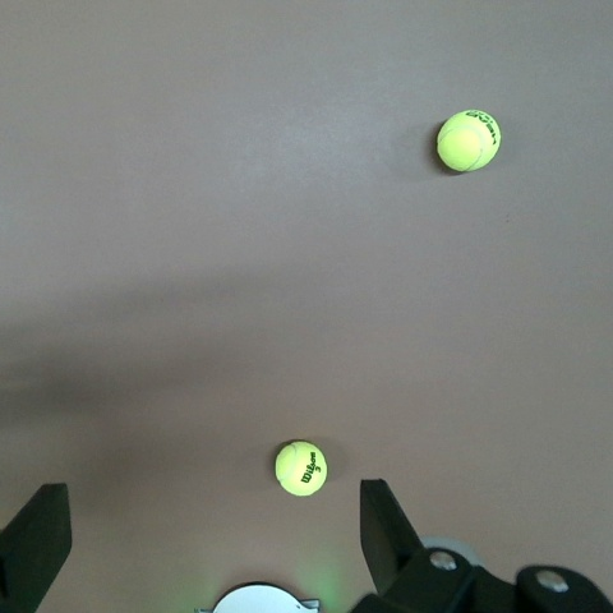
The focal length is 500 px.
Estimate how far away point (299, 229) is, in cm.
62.1
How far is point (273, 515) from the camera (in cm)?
71.3
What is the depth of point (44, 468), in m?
0.70
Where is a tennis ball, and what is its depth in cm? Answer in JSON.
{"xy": [470, 133], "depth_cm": 54.5}
